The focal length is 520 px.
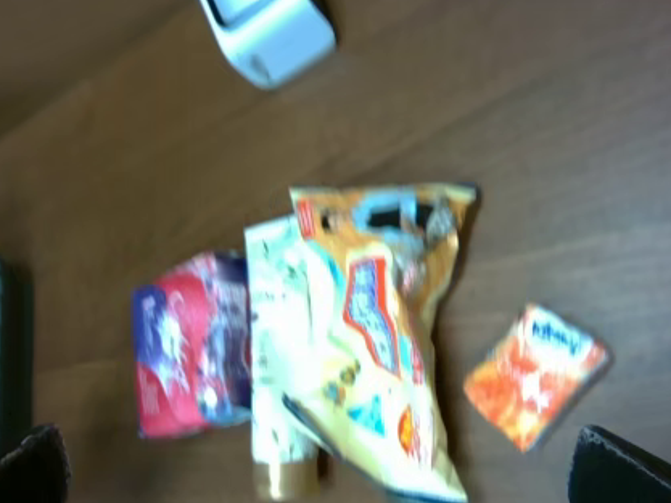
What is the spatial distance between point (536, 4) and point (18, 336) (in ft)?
2.119

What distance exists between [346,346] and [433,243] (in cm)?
9.6

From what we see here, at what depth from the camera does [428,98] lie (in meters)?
0.402

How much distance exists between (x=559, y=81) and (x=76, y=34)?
55.6cm

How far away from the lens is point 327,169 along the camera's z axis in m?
0.441

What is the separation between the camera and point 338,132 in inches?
17.36

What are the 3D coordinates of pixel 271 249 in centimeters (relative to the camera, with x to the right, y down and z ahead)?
(-5.1, -0.1, 41.3)

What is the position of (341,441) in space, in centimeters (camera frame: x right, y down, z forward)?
(0.4, 12.5, 34.1)

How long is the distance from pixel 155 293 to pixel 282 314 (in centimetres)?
12.8

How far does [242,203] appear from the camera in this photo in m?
0.487

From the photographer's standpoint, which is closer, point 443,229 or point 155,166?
point 443,229

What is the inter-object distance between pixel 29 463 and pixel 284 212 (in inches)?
15.07

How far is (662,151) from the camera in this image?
314mm

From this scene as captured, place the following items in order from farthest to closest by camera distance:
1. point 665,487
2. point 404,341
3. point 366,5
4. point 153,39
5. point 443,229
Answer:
point 153,39 → point 366,5 → point 443,229 → point 404,341 → point 665,487

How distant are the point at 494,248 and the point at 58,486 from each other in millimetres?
312

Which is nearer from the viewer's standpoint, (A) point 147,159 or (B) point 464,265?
(B) point 464,265

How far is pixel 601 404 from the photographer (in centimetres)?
30.8

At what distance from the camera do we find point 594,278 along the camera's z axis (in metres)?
0.321

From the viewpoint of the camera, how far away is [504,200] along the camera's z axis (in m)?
0.358

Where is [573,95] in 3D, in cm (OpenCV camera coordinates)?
(15.5, -10.2, 34.7)

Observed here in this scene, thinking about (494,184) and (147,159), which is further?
(147,159)

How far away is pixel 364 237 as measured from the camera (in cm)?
33.7

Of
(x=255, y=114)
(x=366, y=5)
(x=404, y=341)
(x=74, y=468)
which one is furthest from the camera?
(x=74, y=468)
